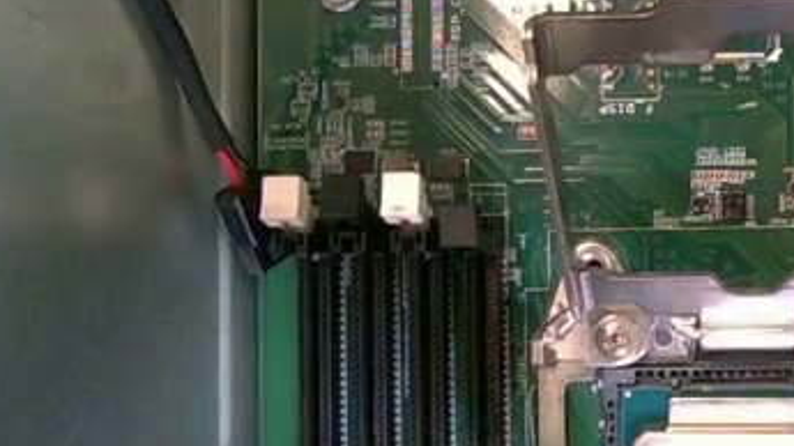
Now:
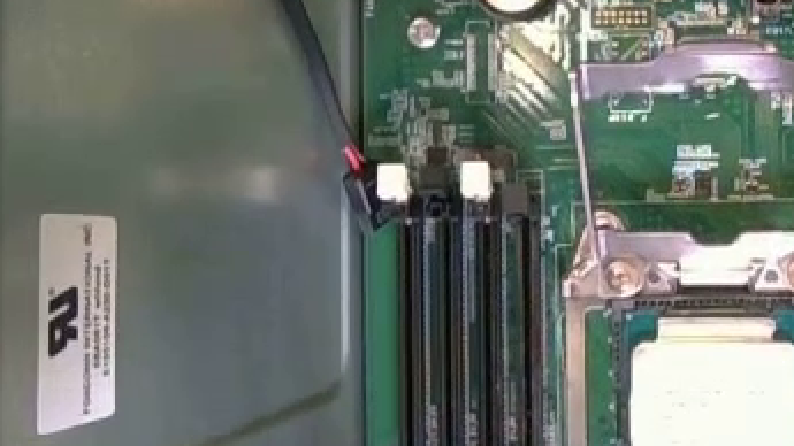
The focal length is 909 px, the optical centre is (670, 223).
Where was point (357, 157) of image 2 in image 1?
[237, 165]
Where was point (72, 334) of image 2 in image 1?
out of view
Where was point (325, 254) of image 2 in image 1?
[187, 305]
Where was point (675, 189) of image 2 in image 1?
[694, 211]
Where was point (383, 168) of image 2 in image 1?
[270, 181]
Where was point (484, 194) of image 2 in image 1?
[416, 218]
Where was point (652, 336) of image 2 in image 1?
[661, 423]
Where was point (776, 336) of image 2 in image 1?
out of view
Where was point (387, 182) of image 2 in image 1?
[277, 201]
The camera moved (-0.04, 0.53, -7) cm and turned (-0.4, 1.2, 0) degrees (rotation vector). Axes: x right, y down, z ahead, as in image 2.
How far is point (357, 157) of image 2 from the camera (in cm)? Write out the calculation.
In image 1: (237, 165)
Lens distortion: small
Corrected for the turn = (237, 165) rotated by (0.4, -1.2, 0) degrees = (213, 158)
Disparity in x = 213 - 357 = -144 px
Pixels from centre = 213 - 670 = -457 px
Depth = (focal length * move right - pixels from centre * move ahead) / disparity = (909 * (-0.04) - (-457) * (-7)) / (-144) = (-36.36 - 3199) / (-144) = -3235.36 / (-144) = 22.5 cm
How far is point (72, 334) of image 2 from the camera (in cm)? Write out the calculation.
In image 1: out of view, so can't triangulate
Depth by eye: about 12.7 cm
